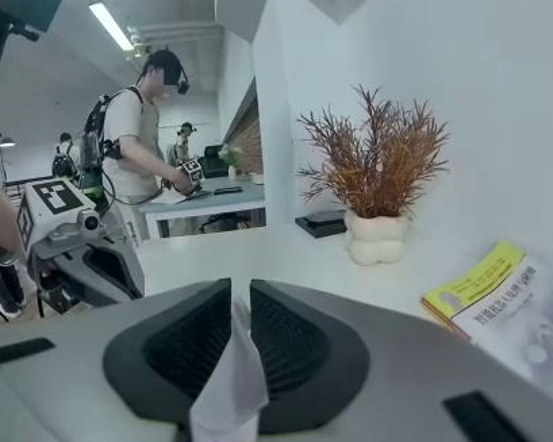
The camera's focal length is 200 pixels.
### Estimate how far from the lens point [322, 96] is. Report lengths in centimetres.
49.3 centimetres

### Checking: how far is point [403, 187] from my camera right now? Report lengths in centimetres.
26.6 centimetres

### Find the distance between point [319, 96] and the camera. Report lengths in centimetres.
49.2 centimetres

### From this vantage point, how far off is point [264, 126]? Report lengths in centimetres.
78.9 centimetres

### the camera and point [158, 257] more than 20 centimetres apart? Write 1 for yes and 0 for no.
1

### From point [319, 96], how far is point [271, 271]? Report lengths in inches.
18.1 inches

